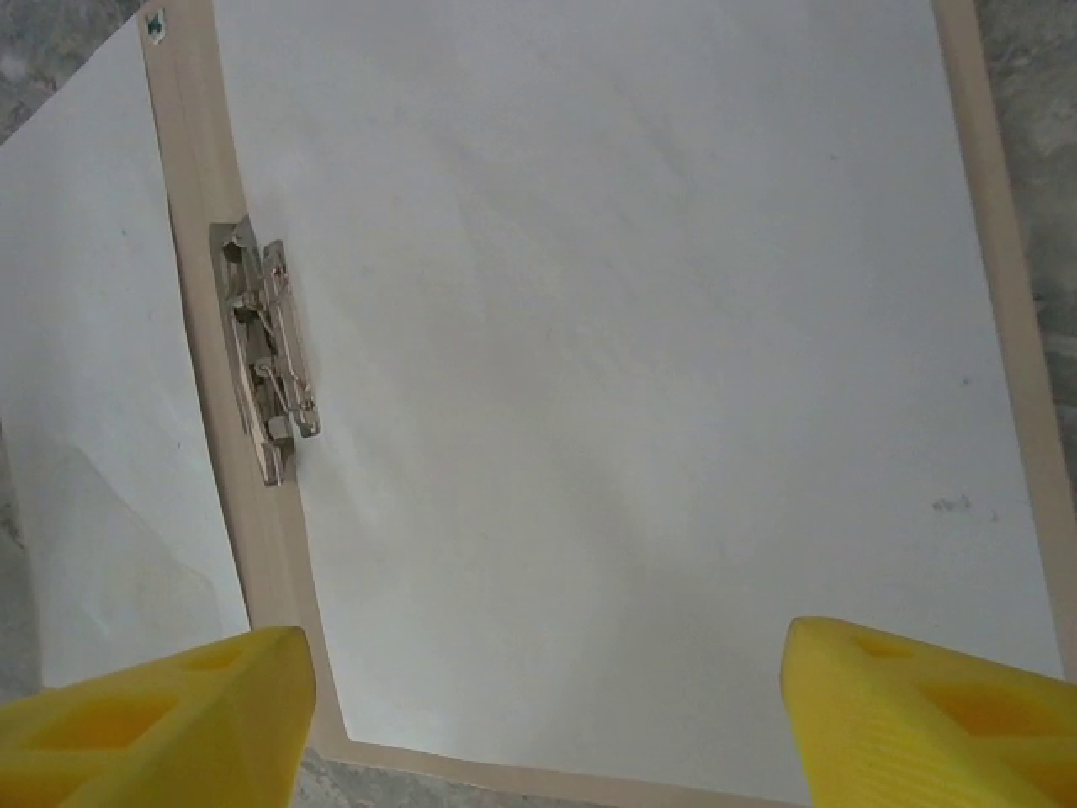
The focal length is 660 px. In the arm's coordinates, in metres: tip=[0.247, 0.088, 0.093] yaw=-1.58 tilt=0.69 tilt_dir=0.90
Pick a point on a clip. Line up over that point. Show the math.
Clip: pixel (270, 354)
Spot straight below the gripper: (725, 537)
Offset right in the image ≈ -0.169 m
Offset up in the image ≈ 0.051 m
Image right, in the arm's axes = (cos(yaw), sin(yaw)) = (cos(-1.58), sin(-1.58)) = (-0.009, -1.000)
Image up, in the arm's axes = (-sin(yaw), cos(yaw)) = (1.000, -0.009)
Move = offset right × image right + offset up × image up = -0.169 × (-0.009, -1.000) + 0.051 × (1.000, -0.009) = (0.053, 0.169) m
Goal = tip + move = (0.247, 0.088) + (0.053, 0.169) = (0.300, 0.257) m
Length of the move = √(0.053² + 0.169²) = 0.177 m
Already lined up (within 0.02 m)? 0.177 ≥ 0.02, so no
